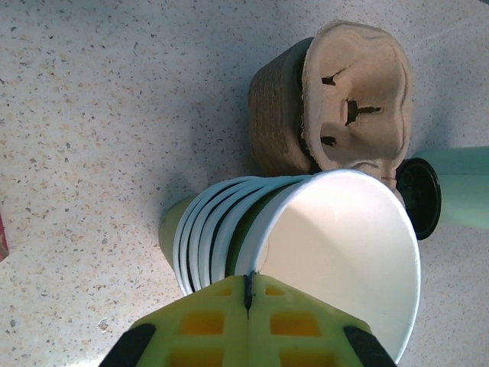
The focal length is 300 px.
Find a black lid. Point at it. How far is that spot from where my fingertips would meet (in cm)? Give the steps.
Where the fingertips would meet: at (248, 292), depth: about 9.3 cm
Black lid: at (418, 185), depth: about 35.1 cm
Ahead = object depth - fingertip depth = 35.1 - 9.3 = 25.8 cm
Right of the fingertips: about 20.5 cm
Down from the fingertips: about -3.1 cm
Distance = sqrt(ahead^2 + right^2 + down^2) = sqrt(25.8^2 + 20.5^2 + (-3.1)^2) = 33.1 cm
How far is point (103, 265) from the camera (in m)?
0.251
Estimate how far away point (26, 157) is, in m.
0.225
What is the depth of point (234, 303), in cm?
7.2
